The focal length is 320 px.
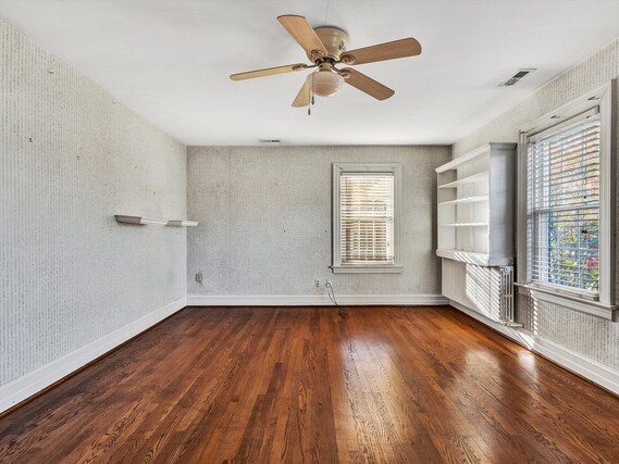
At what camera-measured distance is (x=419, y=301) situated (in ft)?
15.4

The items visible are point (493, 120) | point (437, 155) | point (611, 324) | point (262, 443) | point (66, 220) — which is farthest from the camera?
point (437, 155)

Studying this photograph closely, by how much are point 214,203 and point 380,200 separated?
98.3 inches

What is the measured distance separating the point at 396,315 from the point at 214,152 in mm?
3528

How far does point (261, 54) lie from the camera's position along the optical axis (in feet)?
7.64

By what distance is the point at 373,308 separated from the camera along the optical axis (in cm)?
462

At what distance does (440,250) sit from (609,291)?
236 centimetres

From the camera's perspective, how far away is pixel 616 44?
2088 millimetres

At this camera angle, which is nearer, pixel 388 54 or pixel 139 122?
pixel 388 54

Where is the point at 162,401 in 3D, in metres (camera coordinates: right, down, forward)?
(-0.96, 1.12, 2.12)

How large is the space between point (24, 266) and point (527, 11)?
11.6 ft

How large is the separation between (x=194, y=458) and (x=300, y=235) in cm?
339

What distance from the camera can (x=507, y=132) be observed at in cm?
332

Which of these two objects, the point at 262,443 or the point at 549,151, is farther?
the point at 549,151

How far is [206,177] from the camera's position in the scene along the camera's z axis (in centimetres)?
484

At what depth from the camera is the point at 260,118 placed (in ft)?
11.8

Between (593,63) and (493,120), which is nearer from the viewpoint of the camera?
(593,63)

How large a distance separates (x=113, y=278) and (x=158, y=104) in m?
1.80

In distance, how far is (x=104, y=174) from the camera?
303 centimetres

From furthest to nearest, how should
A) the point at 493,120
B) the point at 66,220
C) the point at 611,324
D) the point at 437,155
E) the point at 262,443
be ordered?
1. the point at 437,155
2. the point at 493,120
3. the point at 66,220
4. the point at 611,324
5. the point at 262,443

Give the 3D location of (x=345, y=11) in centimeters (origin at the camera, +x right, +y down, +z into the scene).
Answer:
(21, -129, 185)

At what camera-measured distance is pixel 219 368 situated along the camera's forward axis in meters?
2.61

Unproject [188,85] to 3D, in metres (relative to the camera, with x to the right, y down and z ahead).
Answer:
(-1.06, -1.29, 2.84)
